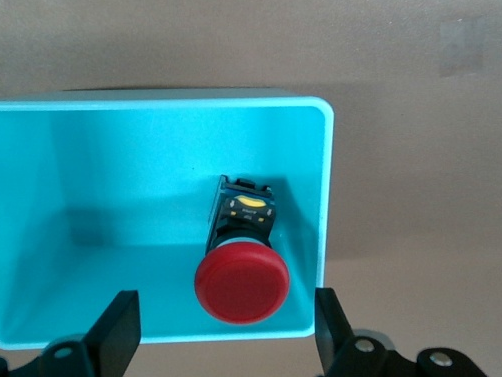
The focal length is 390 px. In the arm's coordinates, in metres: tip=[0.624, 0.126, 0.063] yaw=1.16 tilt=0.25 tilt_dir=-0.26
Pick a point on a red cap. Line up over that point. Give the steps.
Red cap: at (241, 276)
Spot straight below the gripper: (227, 304)
Gap right in the picture: about 0.006 m
Gap up in the picture: about 0.020 m
Picture right, in the arm's axes = (cos(yaw), sin(yaw)) = (cos(1.16), sin(1.16)) = (0.399, 0.917)
Picture up, in the arm's axes = (-sin(yaw), cos(yaw)) = (-0.917, 0.399)
Move = gap right * picture right + gap up * picture up = 0.006 * (0.399, 0.917) + 0.020 * (-0.917, 0.399) = (-0.016, 0.013) m
New position = tip + move = (0.624, 0.126) + (-0.016, 0.013) = (0.608, 0.139) m
Length of the move = sqrt((-0.016)^2 + 0.013^2) = 0.021 m
Lined up already (within 0.02 m)? 0.021 >= 0.02, so no
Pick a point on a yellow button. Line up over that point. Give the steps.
Yellow button: at (250, 201)
Spot straight below the gripper: (227, 304)
Gap right in the picture: about 0.012 m
Gap up in the picture: about 0.033 m
Picture right, in the arm's axes = (cos(yaw), sin(yaw)) = (cos(1.16), sin(1.16)) = (0.399, 0.917)
Picture up, in the arm's axes = (-sin(yaw), cos(yaw)) = (-0.917, 0.399)
Move = gap right * picture right + gap up * picture up = 0.012 * (0.399, 0.917) + 0.033 * (-0.917, 0.399) = (-0.025, 0.024) m
New position = tip + move = (0.624, 0.126) + (-0.025, 0.024) = (0.599, 0.150) m
Length of the move = sqrt((-0.025)^2 + 0.024^2) = 0.035 m
Lined up already (within 0.02 m)? 0.035 >= 0.02, so no
